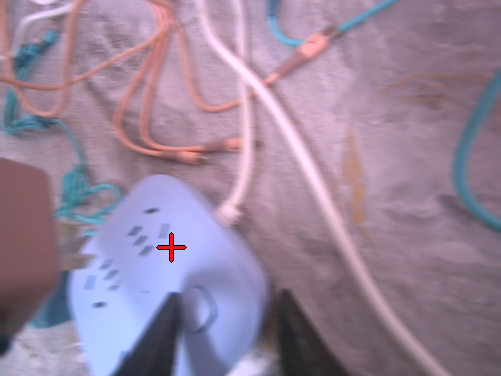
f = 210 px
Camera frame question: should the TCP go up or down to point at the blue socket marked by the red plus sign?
up
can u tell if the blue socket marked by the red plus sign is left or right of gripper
left
